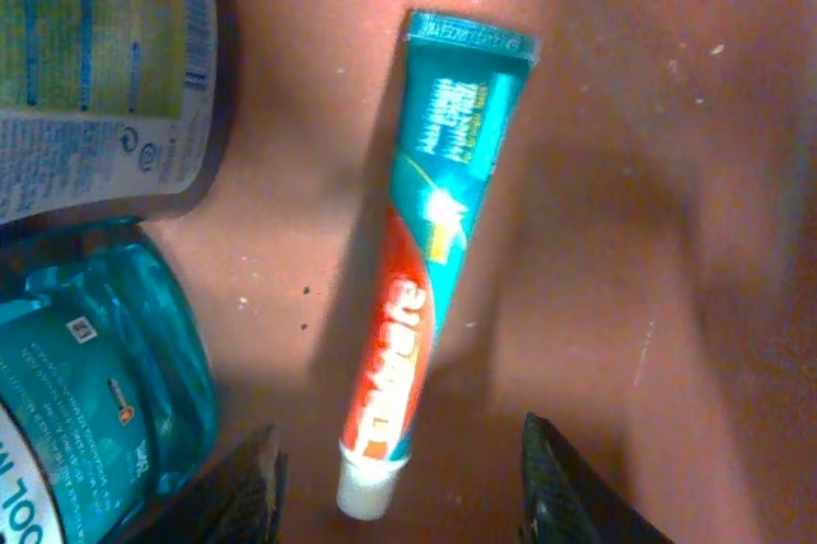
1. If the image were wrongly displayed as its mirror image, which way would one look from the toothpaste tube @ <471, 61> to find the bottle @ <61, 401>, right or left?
Right
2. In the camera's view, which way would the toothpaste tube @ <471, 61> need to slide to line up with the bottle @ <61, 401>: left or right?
Left
